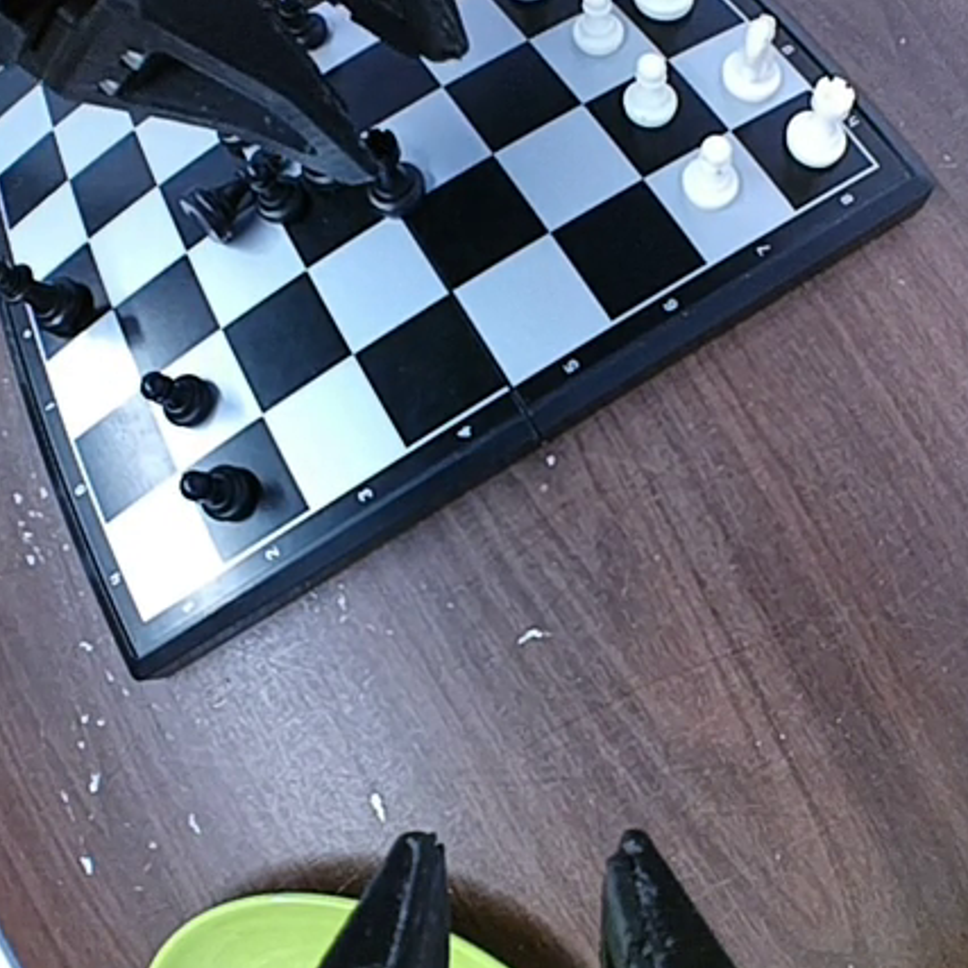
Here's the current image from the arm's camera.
Own-frame vertical TCP shift toward the pawn at (x=651, y=100): up
the pawn at (x=651, y=100) lateral offset from the jaws (centimetres): right: 3.8
the small checkered board at (x=391, y=357) gripper-relative location (centimetres): left: 3.5 / up: 2.7 / forward: 14.0
the green plate at (x=255, y=950) forward offset from the fingertips along the gripper's pointing direction (centimetres): 5.4
forward gap from the jaw tips along the gripper's pointing direction to the pawn at (x=651, y=100) (centimetres): 16.3
TCP lateral offset to the green plate at (x=255, y=950) (centimetres): left: 8.1
Hand cam up/down from the gripper axis for the green plate at (x=255, y=950): down
